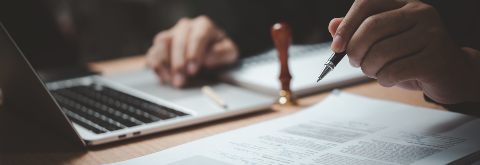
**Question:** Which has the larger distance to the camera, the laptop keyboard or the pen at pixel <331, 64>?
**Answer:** The laptop keyboard

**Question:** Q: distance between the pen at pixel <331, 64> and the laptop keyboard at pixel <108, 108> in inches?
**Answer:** Roughly 10.6 in

